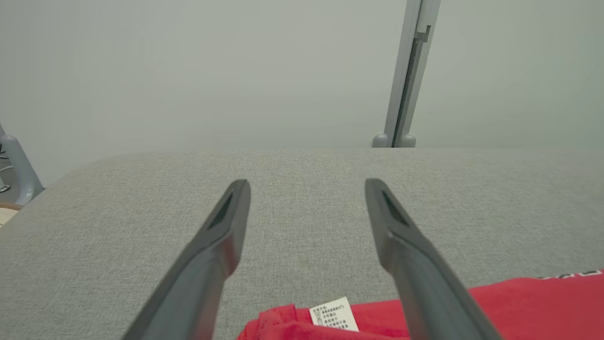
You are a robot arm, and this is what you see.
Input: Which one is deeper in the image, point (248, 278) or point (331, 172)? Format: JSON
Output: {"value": "point (331, 172)"}
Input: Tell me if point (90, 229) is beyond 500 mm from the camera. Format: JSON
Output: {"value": false}
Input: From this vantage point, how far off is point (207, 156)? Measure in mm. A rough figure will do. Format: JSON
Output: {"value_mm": 411}
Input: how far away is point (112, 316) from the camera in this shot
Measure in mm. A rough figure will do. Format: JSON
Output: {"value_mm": 203}
